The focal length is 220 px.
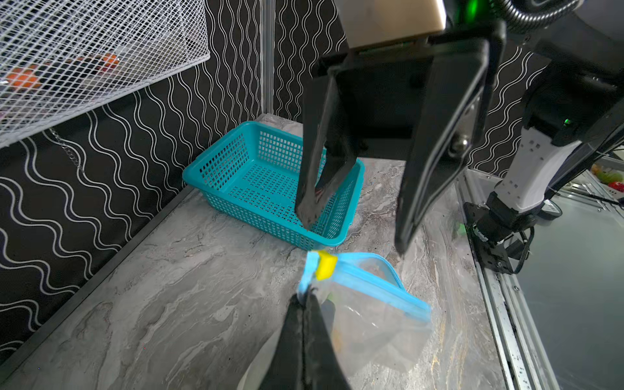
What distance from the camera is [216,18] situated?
535 millimetres

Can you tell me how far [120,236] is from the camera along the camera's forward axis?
446mm

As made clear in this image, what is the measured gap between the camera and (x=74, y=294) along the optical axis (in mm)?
382

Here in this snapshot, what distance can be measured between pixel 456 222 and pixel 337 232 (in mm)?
397

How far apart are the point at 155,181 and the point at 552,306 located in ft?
2.95

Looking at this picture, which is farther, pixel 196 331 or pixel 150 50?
pixel 196 331

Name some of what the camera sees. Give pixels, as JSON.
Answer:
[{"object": "yellow slider", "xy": [326, 265]}]

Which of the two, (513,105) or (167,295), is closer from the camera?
(167,295)

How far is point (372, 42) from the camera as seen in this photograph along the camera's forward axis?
126 millimetres

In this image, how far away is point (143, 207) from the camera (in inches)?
18.93

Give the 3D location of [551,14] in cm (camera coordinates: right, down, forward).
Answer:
(17.0, -10.8, 15.1)

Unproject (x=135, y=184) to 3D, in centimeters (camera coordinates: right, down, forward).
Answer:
(-35.3, 0.5, 44.9)

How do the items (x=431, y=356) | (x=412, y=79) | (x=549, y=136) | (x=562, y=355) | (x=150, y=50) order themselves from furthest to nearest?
(x=562, y=355) > (x=431, y=356) > (x=549, y=136) > (x=150, y=50) > (x=412, y=79)

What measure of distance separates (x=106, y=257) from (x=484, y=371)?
71.5 cm

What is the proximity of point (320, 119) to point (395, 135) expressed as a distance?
57 millimetres

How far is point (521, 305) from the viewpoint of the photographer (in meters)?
0.46

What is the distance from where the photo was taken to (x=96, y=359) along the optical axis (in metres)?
0.32

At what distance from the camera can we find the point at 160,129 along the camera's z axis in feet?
1.55
